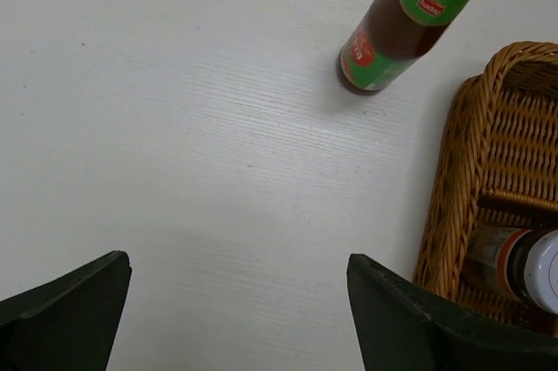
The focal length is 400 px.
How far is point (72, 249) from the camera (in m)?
0.35
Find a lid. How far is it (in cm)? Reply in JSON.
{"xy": [551, 276], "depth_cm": 26.4}
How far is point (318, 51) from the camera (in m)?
0.36
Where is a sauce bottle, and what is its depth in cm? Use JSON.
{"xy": [408, 17], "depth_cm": 23.5}
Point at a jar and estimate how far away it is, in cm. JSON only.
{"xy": [526, 266], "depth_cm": 27.3}
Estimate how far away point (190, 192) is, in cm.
35.6
